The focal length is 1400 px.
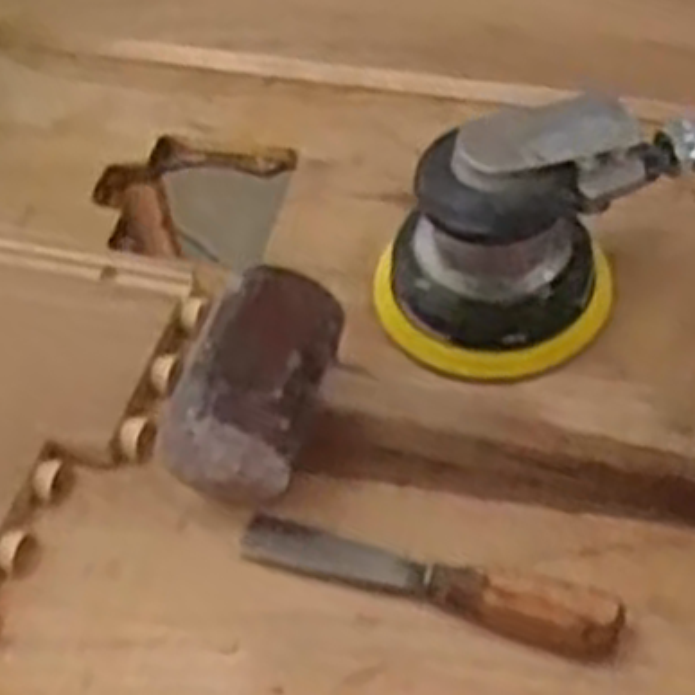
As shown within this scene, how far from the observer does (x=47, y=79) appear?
88.0 cm

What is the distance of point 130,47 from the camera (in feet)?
2.907

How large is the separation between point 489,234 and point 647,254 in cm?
13.1

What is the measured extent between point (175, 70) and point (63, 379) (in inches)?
10.20

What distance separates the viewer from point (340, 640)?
23.62 inches

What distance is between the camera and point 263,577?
0.623m

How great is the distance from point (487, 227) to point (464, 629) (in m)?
0.186

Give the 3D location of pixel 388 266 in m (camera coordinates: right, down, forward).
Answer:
(0.021, -0.041, 0.715)

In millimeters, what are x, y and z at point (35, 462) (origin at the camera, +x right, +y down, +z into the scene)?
(-145, 54, 663)

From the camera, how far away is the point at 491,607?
58.4cm

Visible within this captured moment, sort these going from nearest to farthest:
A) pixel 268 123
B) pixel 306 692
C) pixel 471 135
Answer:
pixel 306 692 < pixel 471 135 < pixel 268 123

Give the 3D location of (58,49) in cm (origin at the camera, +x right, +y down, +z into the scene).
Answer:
(-18.0, -18.6, 89.3)

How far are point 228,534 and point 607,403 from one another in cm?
19.0

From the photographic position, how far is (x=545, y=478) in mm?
629

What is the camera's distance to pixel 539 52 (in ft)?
2.720

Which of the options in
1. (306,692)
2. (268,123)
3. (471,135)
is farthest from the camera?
(268,123)

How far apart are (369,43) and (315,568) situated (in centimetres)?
36.8

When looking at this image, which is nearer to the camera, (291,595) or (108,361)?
(291,595)

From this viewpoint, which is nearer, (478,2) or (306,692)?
(306,692)

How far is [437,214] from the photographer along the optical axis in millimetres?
653

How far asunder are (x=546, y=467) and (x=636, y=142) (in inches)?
6.64

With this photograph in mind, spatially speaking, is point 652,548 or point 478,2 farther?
point 478,2

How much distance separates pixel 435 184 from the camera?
654mm
